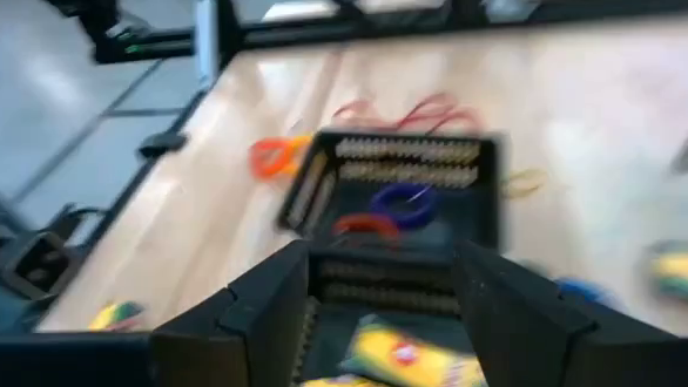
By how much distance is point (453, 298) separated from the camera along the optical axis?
0.252 m

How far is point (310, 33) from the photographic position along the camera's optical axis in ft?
1.899

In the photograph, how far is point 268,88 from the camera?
51.8 cm

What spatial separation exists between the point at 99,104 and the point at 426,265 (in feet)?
8.784

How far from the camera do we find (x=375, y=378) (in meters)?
0.217

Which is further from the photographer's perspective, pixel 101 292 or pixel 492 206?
pixel 101 292

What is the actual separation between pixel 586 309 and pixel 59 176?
2.304m

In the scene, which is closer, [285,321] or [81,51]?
[285,321]

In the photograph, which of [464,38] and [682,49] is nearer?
[682,49]

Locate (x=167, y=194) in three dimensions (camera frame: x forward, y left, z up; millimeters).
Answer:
(399, 186, -1)

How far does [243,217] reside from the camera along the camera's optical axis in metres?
0.358

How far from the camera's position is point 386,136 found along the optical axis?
0.324 metres

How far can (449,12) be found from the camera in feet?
1.739

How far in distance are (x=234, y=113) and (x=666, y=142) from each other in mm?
459

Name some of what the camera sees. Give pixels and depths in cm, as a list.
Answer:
- yellow packet [411, 360]: 21.6 cm

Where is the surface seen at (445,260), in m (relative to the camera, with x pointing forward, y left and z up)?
(0.233, -0.062, -0.041)

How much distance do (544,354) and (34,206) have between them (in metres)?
2.197

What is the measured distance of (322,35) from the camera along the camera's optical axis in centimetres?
57.2
